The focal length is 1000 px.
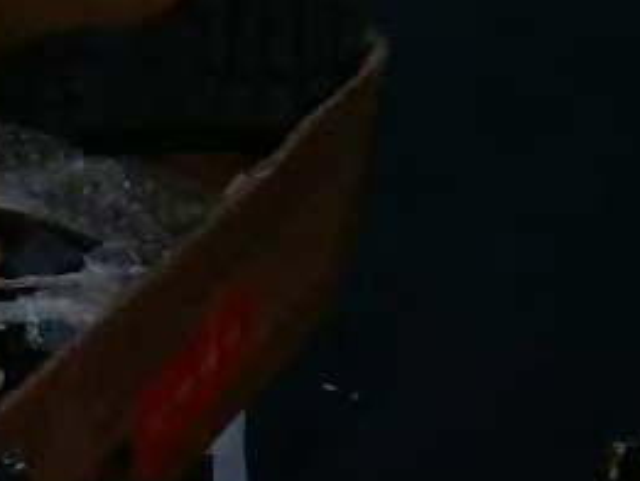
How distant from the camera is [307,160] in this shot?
0.460 metres

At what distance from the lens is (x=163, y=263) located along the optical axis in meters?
0.378

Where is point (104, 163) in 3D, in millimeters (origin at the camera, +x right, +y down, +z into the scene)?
(-105, -37, 486)

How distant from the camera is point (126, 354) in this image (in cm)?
38.1

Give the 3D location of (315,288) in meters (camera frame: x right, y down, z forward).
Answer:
(-0.003, 0.027, 0.561)

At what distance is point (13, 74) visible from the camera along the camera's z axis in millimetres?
515

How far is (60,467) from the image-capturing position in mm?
370

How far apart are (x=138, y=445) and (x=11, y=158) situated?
0.144 m

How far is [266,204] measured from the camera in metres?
0.439

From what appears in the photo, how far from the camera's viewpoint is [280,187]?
1.461 feet

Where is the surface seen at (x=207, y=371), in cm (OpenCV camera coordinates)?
(-5.3, 6.2, 46.5)

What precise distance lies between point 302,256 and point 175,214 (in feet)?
0.229

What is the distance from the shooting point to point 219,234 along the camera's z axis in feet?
1.339

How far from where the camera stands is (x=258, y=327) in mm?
501

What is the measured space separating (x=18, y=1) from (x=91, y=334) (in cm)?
31.7
